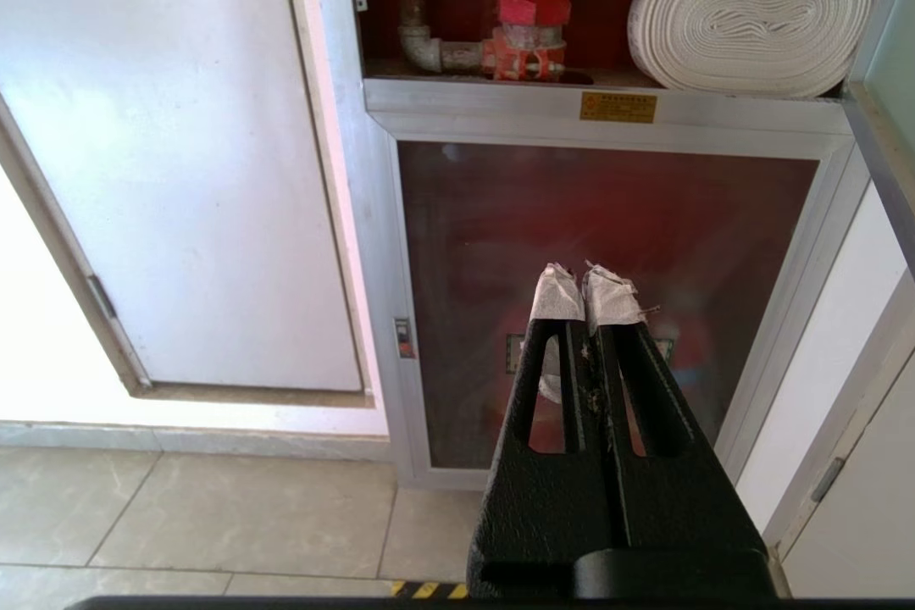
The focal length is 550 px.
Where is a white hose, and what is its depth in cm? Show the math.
Location: (749, 47)
Endpoints: (630, 48), (855, 48)
Size in the image = 855 - 630 = 225 px
Real size ≈ 26.1 cm
Depth = focal length * real size / size in the image = 550 * 26.1 / 225 = 63.8 cm
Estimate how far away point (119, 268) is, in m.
1.11
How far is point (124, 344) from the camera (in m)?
1.24
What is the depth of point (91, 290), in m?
1.14
